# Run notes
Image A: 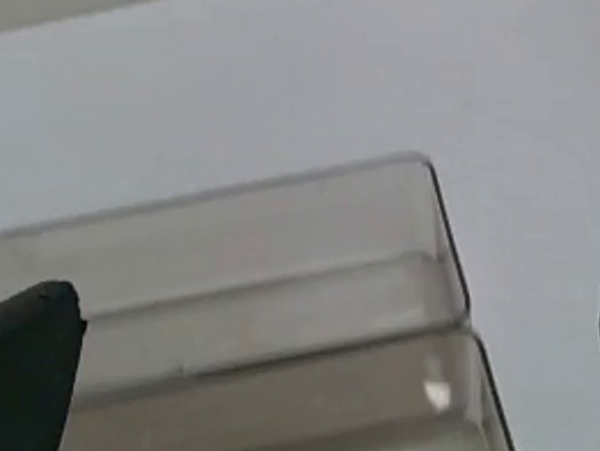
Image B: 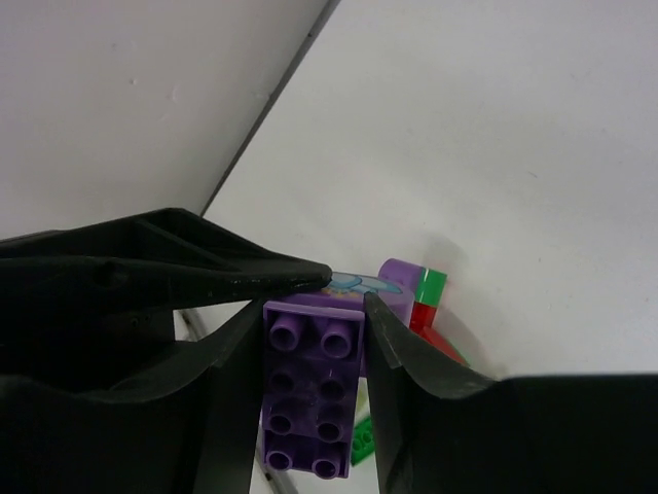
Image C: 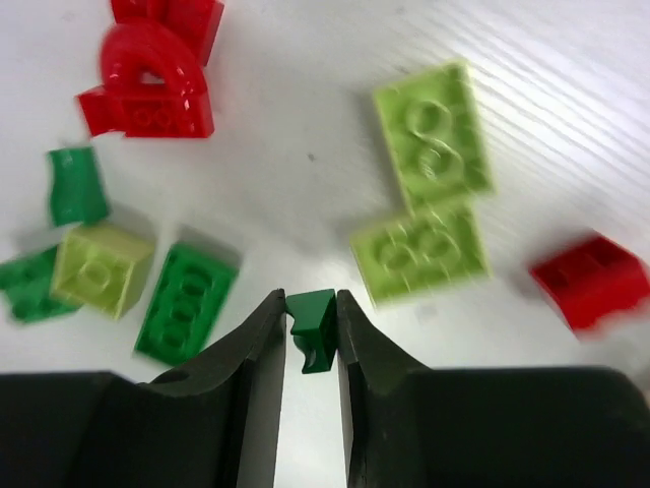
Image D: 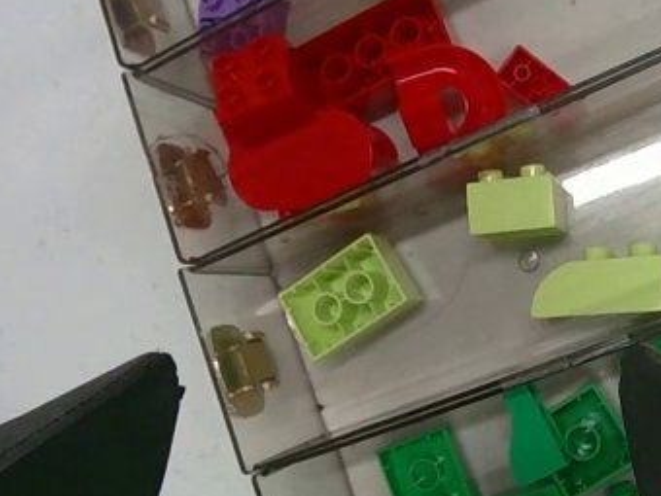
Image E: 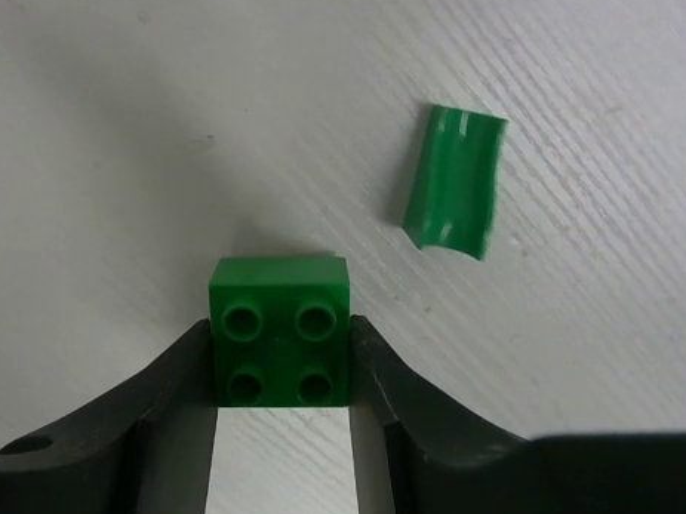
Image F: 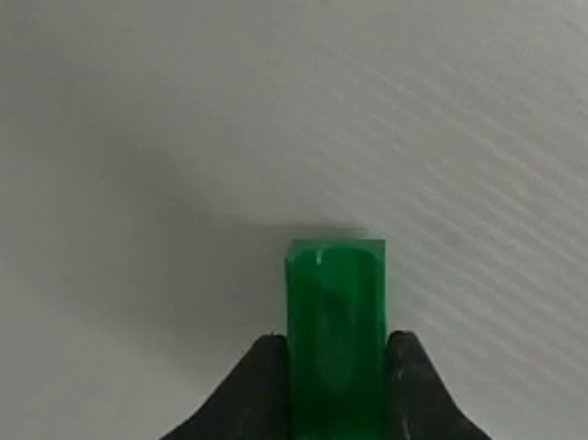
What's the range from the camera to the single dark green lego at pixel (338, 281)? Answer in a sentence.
In this image, the depth of the single dark green lego at pixel (338, 281) is roughly 5.8in.

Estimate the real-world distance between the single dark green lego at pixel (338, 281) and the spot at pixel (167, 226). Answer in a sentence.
The spot at pixel (167, 226) lies at a distance from the single dark green lego at pixel (338, 281) of about 1.3in.

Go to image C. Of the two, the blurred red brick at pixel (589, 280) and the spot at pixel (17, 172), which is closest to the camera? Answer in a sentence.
Checking the blurred red brick at pixel (589, 280) against the spot at pixel (17, 172), the one with less depth is the blurred red brick at pixel (589, 280).

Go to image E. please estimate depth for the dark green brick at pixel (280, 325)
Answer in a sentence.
Seen from the camera, the dark green brick at pixel (280, 325) lies at a depth of 5.3in.

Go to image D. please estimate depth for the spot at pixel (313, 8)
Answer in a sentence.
Seen from the camera, the spot at pixel (313, 8) lies at a depth of 11.6in.

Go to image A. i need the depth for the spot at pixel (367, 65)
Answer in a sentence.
The camera sees the spot at pixel (367, 65) at a depth of 18.3in.

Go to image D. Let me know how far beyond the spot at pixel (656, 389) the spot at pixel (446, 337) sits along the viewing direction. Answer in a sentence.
The additional distance from the camera to the spot at pixel (446, 337), beyond the spot at pixel (656, 389), is 7.6in.

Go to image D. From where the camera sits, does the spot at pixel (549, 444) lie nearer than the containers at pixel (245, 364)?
yes

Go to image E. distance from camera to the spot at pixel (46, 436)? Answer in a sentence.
Along the camera's viewing axis, the spot at pixel (46, 436) is 3.0in out.

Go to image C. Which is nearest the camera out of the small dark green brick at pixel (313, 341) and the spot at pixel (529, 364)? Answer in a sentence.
Of the small dark green brick at pixel (313, 341) and the spot at pixel (529, 364), nearest the camera position is the small dark green brick at pixel (313, 341).

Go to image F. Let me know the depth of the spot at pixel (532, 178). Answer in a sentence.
The spot at pixel (532, 178) appears at a camera distance of 6.0in.

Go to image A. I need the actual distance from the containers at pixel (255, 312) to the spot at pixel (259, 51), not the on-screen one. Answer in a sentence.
A straight line from the containers at pixel (255, 312) to the spot at pixel (259, 51) would be 6.6in long.

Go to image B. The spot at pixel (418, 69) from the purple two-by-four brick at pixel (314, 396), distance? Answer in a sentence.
The estimated distance from the purple two-by-four brick at pixel (314, 396) to the spot at pixel (418, 69) is 17.7in.

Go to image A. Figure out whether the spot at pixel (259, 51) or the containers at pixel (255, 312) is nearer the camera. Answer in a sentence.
For the containers at pixel (255, 312) versus the spot at pixel (259, 51), closer to the camera is the containers at pixel (255, 312).

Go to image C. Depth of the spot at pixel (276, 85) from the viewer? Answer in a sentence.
Along the camera's viewing axis, the spot at pixel (276, 85) is 6.3in out.

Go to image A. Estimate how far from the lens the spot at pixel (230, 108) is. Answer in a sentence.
As far as I can tell, the spot at pixel (230, 108) is 18.2in from the camera.

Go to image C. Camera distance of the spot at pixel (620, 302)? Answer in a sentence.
Relative to the camera, the spot at pixel (620, 302) sits at a depth of 5.7in.

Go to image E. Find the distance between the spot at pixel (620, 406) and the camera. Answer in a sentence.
The distance from the camera to the spot at pixel (620, 406) comes out to 6.8in.

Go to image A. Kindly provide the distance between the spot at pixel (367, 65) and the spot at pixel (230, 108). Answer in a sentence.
Between the spot at pixel (367, 65) and the spot at pixel (230, 108), the distance is 2.9in.

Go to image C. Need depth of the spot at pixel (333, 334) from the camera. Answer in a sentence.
The distance from the camera to the spot at pixel (333, 334) comes out to 5.4in.

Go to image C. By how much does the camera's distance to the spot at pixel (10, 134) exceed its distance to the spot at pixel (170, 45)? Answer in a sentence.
Subtracting the depth of the spot at pixel (170, 45) from that of the spot at pixel (10, 134) gives 1.5in.

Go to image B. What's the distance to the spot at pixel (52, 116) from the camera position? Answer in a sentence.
As far as I can tell, the spot at pixel (52, 116) is 21.4in from the camera.

